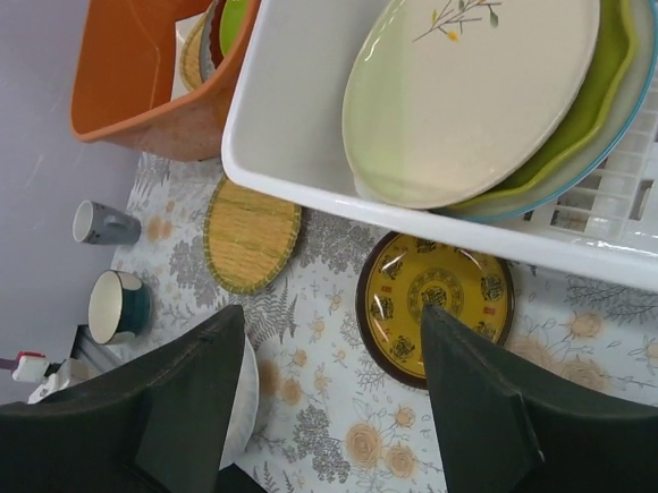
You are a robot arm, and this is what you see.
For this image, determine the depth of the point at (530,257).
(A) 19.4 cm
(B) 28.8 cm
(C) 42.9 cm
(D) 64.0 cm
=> A
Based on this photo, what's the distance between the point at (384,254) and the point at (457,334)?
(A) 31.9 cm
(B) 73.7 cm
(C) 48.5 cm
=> A
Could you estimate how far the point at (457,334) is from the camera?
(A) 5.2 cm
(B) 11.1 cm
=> B
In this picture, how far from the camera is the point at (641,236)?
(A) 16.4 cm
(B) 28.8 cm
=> B
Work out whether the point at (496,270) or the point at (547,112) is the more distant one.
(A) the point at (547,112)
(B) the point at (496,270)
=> B
